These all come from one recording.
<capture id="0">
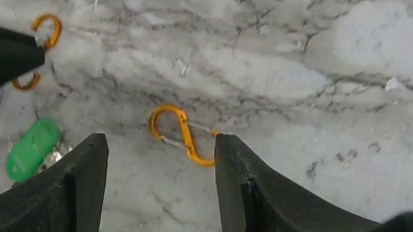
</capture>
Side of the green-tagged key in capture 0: left.
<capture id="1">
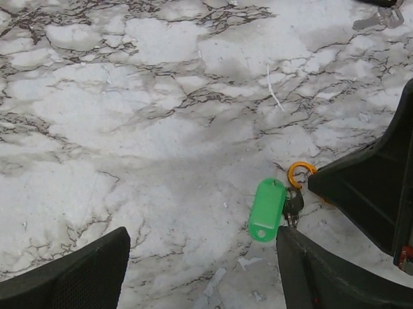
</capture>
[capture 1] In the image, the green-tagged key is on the right.
